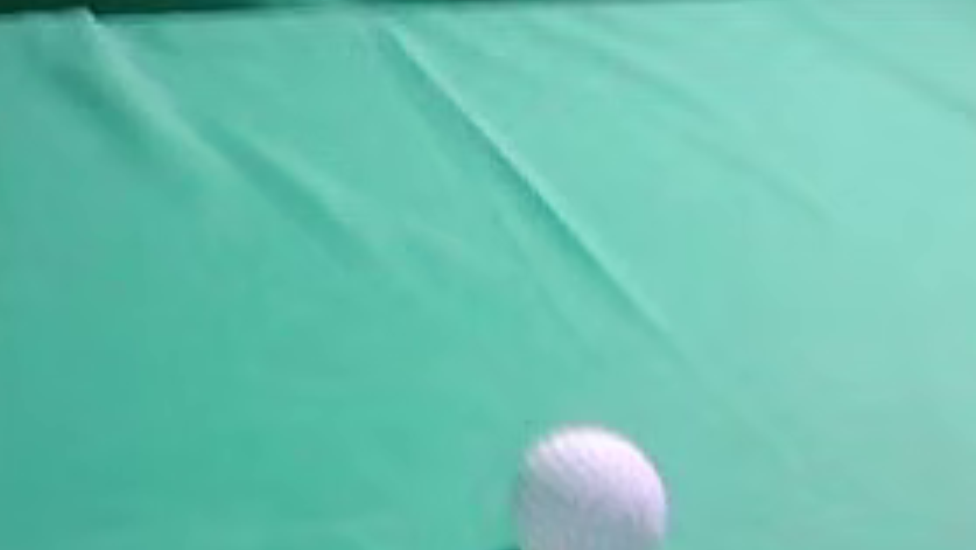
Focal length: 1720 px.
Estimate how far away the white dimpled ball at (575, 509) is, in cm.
42.1
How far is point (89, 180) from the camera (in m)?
0.613
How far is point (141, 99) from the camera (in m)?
0.671
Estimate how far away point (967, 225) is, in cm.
64.2
